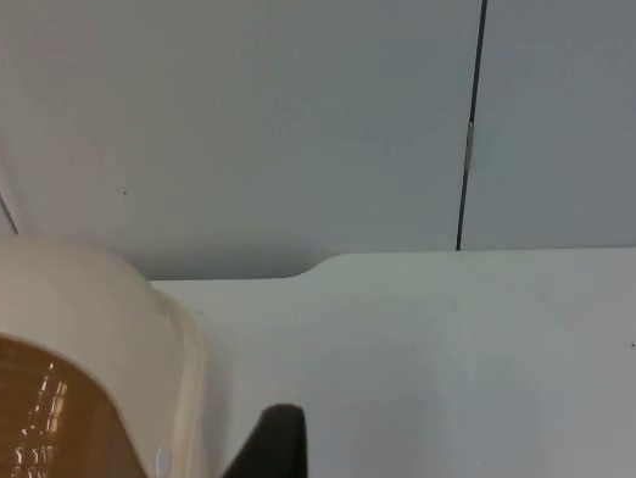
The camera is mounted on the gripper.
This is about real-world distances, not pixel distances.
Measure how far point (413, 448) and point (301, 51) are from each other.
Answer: 30.1 cm.
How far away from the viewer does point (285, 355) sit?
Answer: 61.7 cm.
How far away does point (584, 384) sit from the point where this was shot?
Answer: 57.6 cm.
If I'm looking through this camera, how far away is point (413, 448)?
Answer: 54.5 cm.
